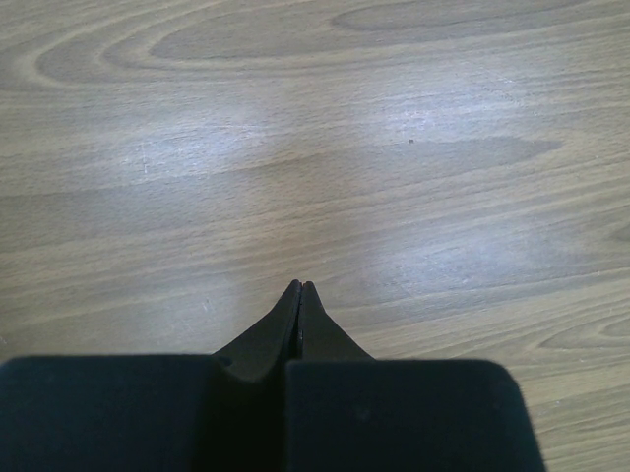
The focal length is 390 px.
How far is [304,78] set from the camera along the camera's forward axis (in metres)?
0.207

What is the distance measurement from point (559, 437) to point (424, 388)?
0.317 metres

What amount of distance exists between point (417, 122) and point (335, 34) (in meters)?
0.065

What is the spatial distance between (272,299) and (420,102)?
5.57 inches

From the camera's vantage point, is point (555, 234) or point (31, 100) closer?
point (31, 100)

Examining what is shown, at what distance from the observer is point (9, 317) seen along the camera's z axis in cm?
21.5

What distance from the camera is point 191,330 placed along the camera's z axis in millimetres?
228

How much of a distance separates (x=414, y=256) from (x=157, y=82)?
0.173 metres

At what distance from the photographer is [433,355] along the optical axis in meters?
0.247

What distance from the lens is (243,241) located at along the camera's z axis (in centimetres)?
22.1

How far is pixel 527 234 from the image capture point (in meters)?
0.238

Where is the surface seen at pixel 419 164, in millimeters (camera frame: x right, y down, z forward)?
(59, -44, 222)

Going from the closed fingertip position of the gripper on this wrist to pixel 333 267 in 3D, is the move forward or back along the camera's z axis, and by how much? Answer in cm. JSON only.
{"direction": "forward", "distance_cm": 8.0}

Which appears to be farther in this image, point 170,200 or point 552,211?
point 552,211

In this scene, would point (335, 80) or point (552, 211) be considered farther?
point (552, 211)

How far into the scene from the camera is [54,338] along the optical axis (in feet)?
0.723

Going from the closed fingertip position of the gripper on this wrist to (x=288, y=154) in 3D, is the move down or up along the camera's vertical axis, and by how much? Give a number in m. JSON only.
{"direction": "up", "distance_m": 0.066}

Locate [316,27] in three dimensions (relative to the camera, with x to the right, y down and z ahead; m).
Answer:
(-0.001, -0.113, 0.202)

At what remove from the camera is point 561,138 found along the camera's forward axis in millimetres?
228

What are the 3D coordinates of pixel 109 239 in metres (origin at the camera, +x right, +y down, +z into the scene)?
(-0.115, -0.001, 0.213)

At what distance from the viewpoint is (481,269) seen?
0.784ft

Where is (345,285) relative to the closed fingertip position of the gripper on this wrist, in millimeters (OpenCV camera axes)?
(23, 8, 83)

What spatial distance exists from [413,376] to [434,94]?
8.40 inches

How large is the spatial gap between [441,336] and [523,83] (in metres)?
0.159

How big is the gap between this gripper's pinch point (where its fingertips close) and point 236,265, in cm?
8.4
